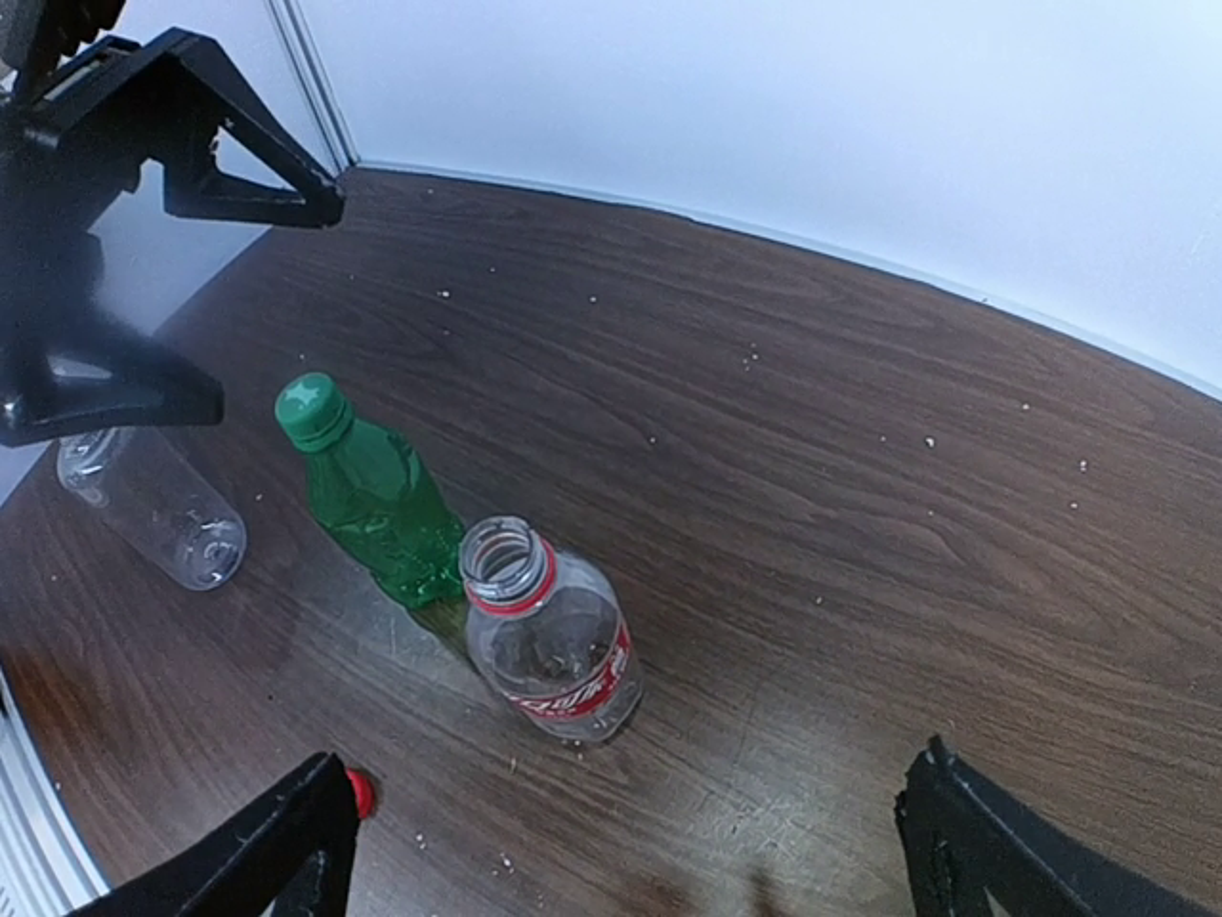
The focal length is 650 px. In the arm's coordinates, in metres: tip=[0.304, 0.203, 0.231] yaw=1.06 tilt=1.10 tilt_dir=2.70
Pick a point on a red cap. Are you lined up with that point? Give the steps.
Red cap: at (367, 784)
Going straight down, the gripper lands at: (694, 864)
Offset right in the picture ≈ -0.173 m
Offset up in the picture ≈ 0.036 m
Picture right, in the arm's axes = (cos(yaw), sin(yaw)) = (cos(1.06), sin(1.06)) = (0.489, 0.872)
Picture up, in the arm's axes = (-sin(yaw), cos(yaw)) = (-0.872, 0.489)
Move = offset right · picture right + offset up · picture up = -0.173 · (0.489, 0.872) + 0.036 · (-0.872, 0.489) = (-0.116, -0.133) m
New position = tip + move = (0.304, 0.203) + (-0.116, -0.133) = (0.188, 0.070) m
Distance to move = √((-0.116)² + (-0.133)²) = 0.176 m
Lined up (within 0.02 m)? 0.176 ≥ 0.02, so no
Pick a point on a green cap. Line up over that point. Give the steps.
Green cap: at (312, 405)
Going straight down, the gripper lands at: (694, 864)
Offset right in the picture ≈ -0.138 m
Offset up in the picture ≈ 0.156 m
Picture right, in the arm's axes = (cos(yaw), sin(yaw)) = (cos(1.06), sin(1.06)) = (0.489, 0.872)
Picture up, in the arm's axes = (-sin(yaw), cos(yaw)) = (-0.872, 0.489)
Move = offset right · picture right + offset up · picture up = -0.138 · (0.489, 0.872) + 0.156 · (-0.872, 0.489) = (-0.204, -0.044) m
New position = tip + move = (0.304, 0.203) + (-0.204, -0.044) = (0.100, 0.159) m
Distance to move = √((-0.204)² + (-0.044)²) = 0.209 m
Already lined up (within 0.02 m)? 0.209 ≥ 0.02, so no
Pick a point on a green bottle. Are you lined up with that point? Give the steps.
Green bottle: at (375, 497)
Going straight down, the gripper lands at: (694, 864)
Offset right in the picture ≈ -0.131 m
Offset up in the picture ≈ 0.148 m
Picture right, in the arm's axes = (cos(yaw), sin(yaw)) = (cos(1.06), sin(1.06)) = (0.489, 0.872)
Picture up, in the arm's axes = (-sin(yaw), cos(yaw)) = (-0.872, 0.489)
Move = offset right · picture right + offset up · picture up = -0.131 · (0.489, 0.872) + 0.148 · (-0.872, 0.489) = (-0.193, -0.042) m
New position = tip + move = (0.304, 0.203) + (-0.193, -0.042) = (0.111, 0.161) m
Distance to move = √((-0.193)² + (-0.042)²) = 0.198 m
Lined up (within 0.02 m)? 0.198 ≥ 0.02, so no
